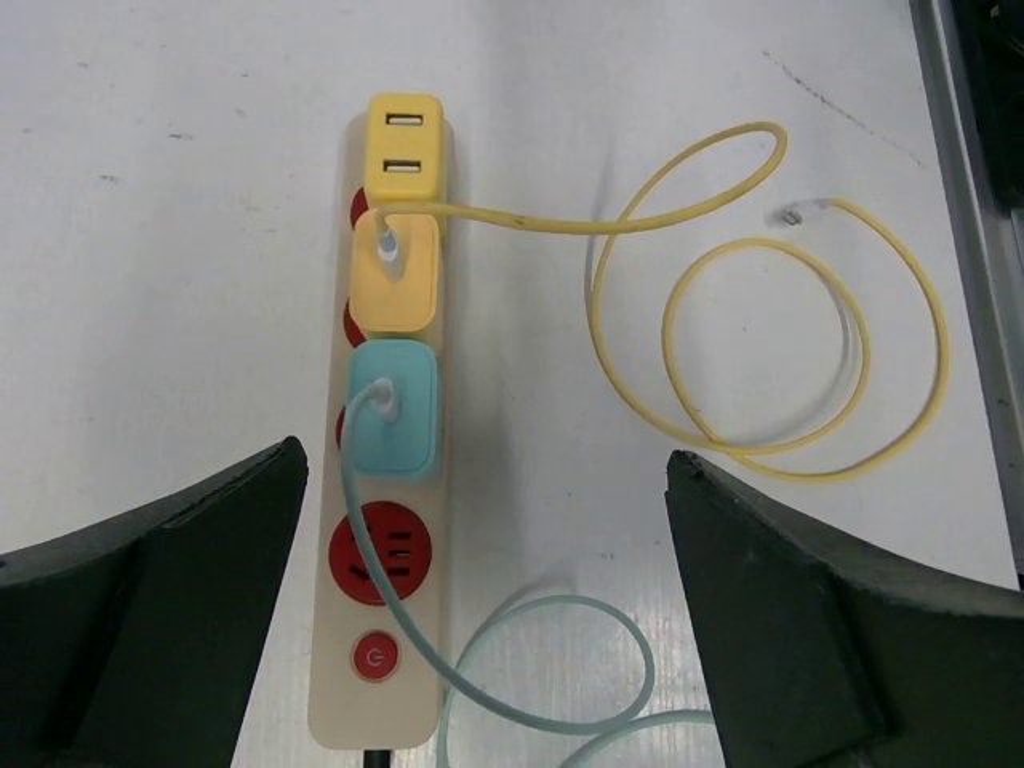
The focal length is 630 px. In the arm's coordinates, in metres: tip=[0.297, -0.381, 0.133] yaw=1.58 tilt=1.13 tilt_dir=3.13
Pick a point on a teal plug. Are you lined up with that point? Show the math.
Teal plug: pixel (396, 447)
Going straight down, the gripper lands at: (485, 499)
Offset right in the picture ~ -0.027 m
Offset up in the picture ~ 0.009 m
Picture right, in the arm's axes = (cos(yaw), sin(yaw)) = (cos(1.58), sin(1.58)) = (-0.009, 1.000)
Picture up, in the arm's axes = (-sin(yaw), cos(yaw)) = (-1.000, -0.009)
Move = offset right * picture right + offset up * picture up = -0.027 * (-0.009, 1.000) + 0.009 * (-1.000, -0.009) = (-0.009, -0.027) m
New position = tip + move = (0.297, -0.381) + (-0.009, -0.027) = (0.288, -0.408) m
Distance to move = sqrt((-0.009)**2 + (-0.027)**2) = 0.028 m
Lined up (within 0.02 m)? 0.028 >= 0.02, so no
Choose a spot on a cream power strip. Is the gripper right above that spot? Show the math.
Cream power strip: pixel (375, 692)
Going straight down, the gripper lands at: (485, 499)
Offset right in the picture ~ -0.038 m
Offset up in the picture ~ -0.070 m
Picture right, in the arm's axes = (cos(yaw), sin(yaw)) = (cos(1.58), sin(1.58)) = (-0.009, 1.000)
Picture up, in the arm's axes = (-sin(yaw), cos(yaw)) = (-1.000, -0.009)
Move = offset right * picture right + offset up * picture up = -0.038 * (-0.009, 1.000) + (-0.070) * (-1.000, -0.009) = (0.070, -0.037) m
New position = tip + move = (0.297, -0.381) + (0.070, -0.037) = (0.367, -0.418) m
Distance to move = sqrt(0.070**2 + (-0.037)**2) = 0.079 m
Lined up (within 0.02 m)? 0.079 >= 0.02, so no
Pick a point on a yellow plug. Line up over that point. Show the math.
Yellow plug: pixel (386, 304)
Going straight down, the gripper lands at: (485, 499)
Offset right in the picture ~ -0.033 m
Offset up in the picture ~ 0.054 m
Picture right, in the arm's axes = (cos(yaw), sin(yaw)) = (cos(1.58), sin(1.58)) = (-0.009, 1.000)
Picture up, in the arm's axes = (-sin(yaw), cos(yaw)) = (-1.000, -0.009)
Move = offset right * picture right + offset up * picture up = -0.033 * (-0.009, 1.000) + 0.054 * (-1.000, -0.009) = (-0.054, -0.033) m
New position = tip + move = (0.297, -0.381) + (-0.054, -0.033) = (0.243, -0.414) m
Distance to move = sqrt((-0.054)**2 + (-0.033)**2) = 0.063 m
Lined up before moving (within 0.02 m)? 0.063 >= 0.02, so no
